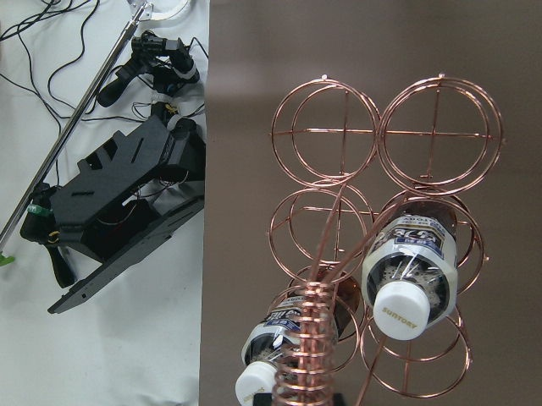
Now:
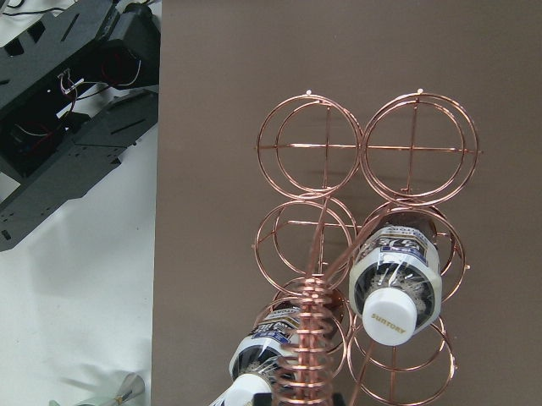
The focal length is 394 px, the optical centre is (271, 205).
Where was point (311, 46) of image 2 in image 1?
[319, 168]
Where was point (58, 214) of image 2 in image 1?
[121, 275]
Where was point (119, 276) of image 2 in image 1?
[169, 325]
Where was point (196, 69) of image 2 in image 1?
[232, 181]
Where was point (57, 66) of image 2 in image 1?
[130, 185]
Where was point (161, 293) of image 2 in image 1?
[205, 348]
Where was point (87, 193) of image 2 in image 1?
[144, 259]
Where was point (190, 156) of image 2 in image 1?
[228, 245]
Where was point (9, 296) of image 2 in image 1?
[80, 338]
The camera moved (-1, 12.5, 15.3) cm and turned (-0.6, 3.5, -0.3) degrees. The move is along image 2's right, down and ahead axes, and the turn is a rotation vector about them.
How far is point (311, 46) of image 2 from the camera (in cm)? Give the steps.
Same point in image 1: (319, 168)
Lens distortion: small
Corrected for the turn = (319, 168) rotated by (0.6, -3.5, 0.3) degrees = (295, 164)
Shift in y = 164 - 46 = 118 px
Pixels from centre = 164 - 205 = -41 px
Depth = (focal length * move down - pixels from centre * move ahead) / shift = (394 * 12.5 - (-41) * 15.3) / 118 = (4925 - (-627.3)) / 118 = 5552.3 / 118 = 47.1 cm
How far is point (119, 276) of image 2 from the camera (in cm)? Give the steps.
Same point in image 1: (169, 325)
Lens distortion: small
Corrected for the turn = (169, 325) rotated by (0.6, -3.5, 0.3) degrees = (143, 322)
Shift in y = 322 - 276 = 46 px
Pixels from centre = 322 - 205 = 117 px
Depth = (focal length * move down - pixels from centre * move ahead) / shift = (394 * 12.5 - 117 * 15.3) / 46 = (4925 - 1790.1) / 46 = 3134.9 / 46 = 68.2 cm
